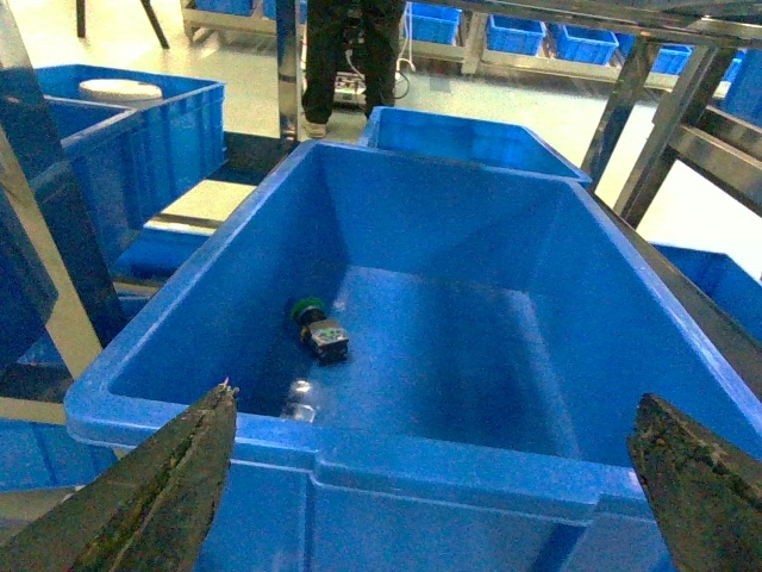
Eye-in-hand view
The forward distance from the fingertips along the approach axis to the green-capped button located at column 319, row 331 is 333 millimetres.
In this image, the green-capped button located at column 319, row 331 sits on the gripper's left.
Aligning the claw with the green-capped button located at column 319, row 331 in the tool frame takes 89 millimetres left and 213 millimetres down.
